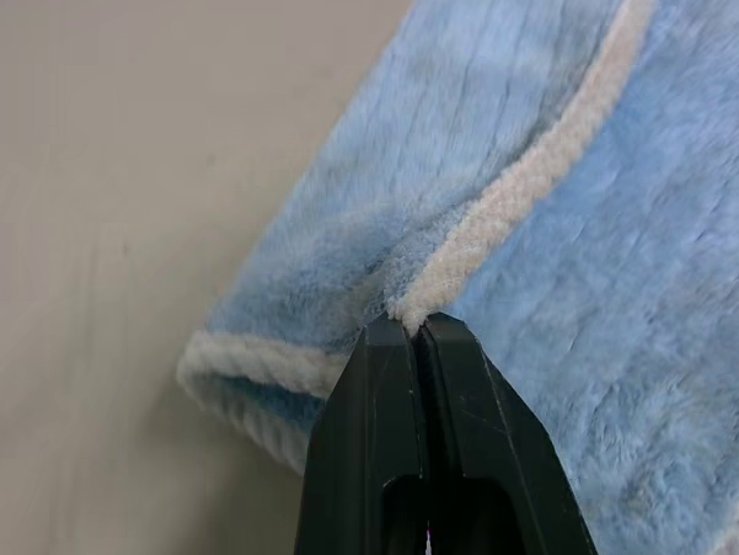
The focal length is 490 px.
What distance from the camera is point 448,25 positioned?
15.5cm

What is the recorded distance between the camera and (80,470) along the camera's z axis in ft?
0.38

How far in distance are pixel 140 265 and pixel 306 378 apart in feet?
0.24

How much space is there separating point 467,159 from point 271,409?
75 millimetres

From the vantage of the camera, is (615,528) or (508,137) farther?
(508,137)

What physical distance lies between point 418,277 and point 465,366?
0.03m

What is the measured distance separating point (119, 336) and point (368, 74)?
4.21 inches

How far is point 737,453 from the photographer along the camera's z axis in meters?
0.09

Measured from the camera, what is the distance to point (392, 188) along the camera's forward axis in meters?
0.12

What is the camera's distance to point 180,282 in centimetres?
13.1

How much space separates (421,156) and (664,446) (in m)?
0.08

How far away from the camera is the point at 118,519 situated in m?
0.11

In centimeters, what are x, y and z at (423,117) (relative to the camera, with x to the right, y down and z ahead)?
(1.5, -4.5, 13.7)

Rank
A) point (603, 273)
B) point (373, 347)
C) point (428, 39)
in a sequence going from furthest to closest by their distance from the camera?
point (428, 39), point (603, 273), point (373, 347)

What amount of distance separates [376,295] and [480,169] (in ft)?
0.14

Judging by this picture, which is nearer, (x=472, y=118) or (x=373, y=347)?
(x=373, y=347)

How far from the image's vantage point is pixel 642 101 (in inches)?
5.02

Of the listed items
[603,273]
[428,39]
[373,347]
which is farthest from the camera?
[428,39]

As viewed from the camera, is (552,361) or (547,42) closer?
(552,361)

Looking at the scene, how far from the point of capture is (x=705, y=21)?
0.14 m

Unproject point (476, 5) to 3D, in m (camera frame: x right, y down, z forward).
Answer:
(0.034, -0.087, 0.155)

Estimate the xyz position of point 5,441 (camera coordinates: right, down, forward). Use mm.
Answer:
(-91, 41, 119)

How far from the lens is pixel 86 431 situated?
118mm
